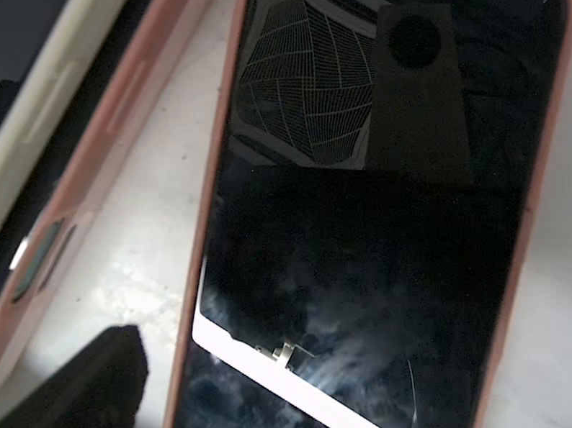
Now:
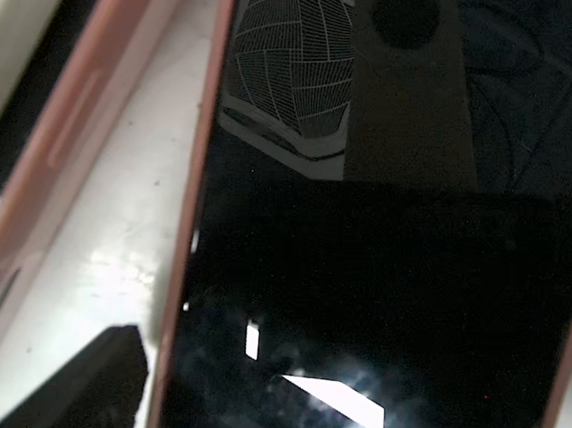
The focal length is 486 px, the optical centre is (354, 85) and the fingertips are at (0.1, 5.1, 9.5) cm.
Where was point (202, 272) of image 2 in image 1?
[220, 235]
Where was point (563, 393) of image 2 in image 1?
[514, 321]
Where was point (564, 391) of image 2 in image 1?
[514, 318]
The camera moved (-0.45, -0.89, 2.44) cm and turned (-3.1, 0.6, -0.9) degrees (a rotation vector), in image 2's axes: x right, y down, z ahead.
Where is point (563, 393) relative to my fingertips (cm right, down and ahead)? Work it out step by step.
In image 1: (514, 321)
Lens distortion: small
Corrected for the turn = (514, 321) rotated by (3.1, -0.6, 0.9) degrees = (501, 291)
Parallax in y = 291 − 393 = -102 px
Pixels from centre = 291 − 85 = 206 px
Depth = (focal length × move down − pixels from centre × move ahead) / parallax = (486 × (-0.89) − 206 × 2.44) / (-102) = (-432.54 − 502.64) / (-102) = -935.18 / (-102) = 9.2 cm
Right of the camera ≈ 4.0 cm
Down from the camera ≈ 5.5 cm
Offset = (right, down, depth) − fingertips = (4.0, 5.5, 9.2) − (0.1, 5.1, 9.5) = (3.9, 0.4, -0.3) cm
Between the fingers? maybe
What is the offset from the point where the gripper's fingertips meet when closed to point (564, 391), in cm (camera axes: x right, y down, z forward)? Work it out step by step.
In image 1: (514, 318)
Lens distortion: small
Corrected for the turn = (514, 318) rotated by (3.1, -0.6, 0.9) degrees = (501, 288)
Parallax in y = 288 − 391 = -103 px
Pixels from centre = 288 − 85 = 203 px
Depth = (focal length × move down − pixels from centre × move ahead) / parallax = (486 × (-0.89) − 203 × 2.44) / (-103) = (-432.54 − 495.32) / (-103) = -927.86 / (-103) = 9.0 cm
Right of the camera ≈ 3.9 cm
Down from the camera ≈ 5.3 cm
Offset = (right, down, depth) − fingertips = (3.9, 5.3, 9.0) − (0.1, 5.1, 9.5) = (3.8, 0.2, -0.5) cm
Between the fingers? maybe
